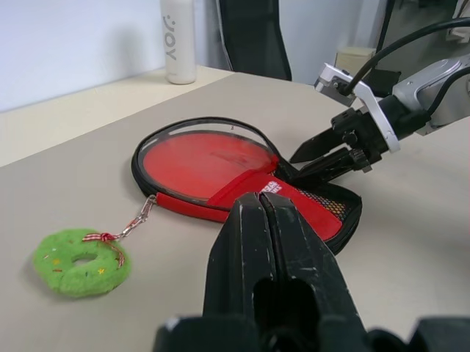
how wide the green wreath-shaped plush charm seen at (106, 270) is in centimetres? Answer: 7.4
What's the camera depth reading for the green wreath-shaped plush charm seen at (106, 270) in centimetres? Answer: 22.6
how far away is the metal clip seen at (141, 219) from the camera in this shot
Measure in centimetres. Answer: 28.6
